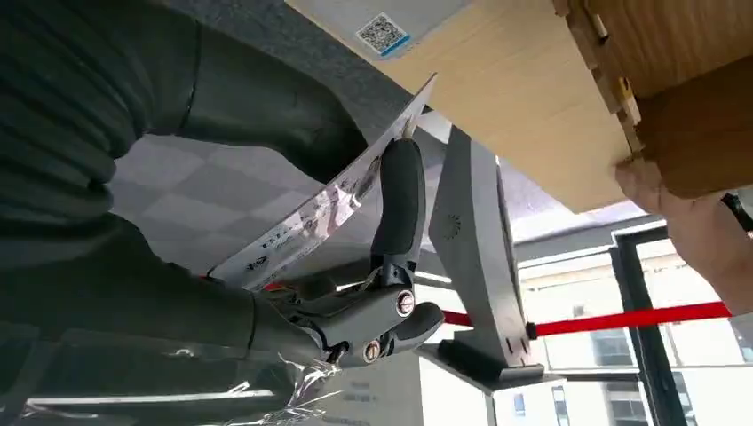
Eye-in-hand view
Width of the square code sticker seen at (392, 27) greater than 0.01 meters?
yes
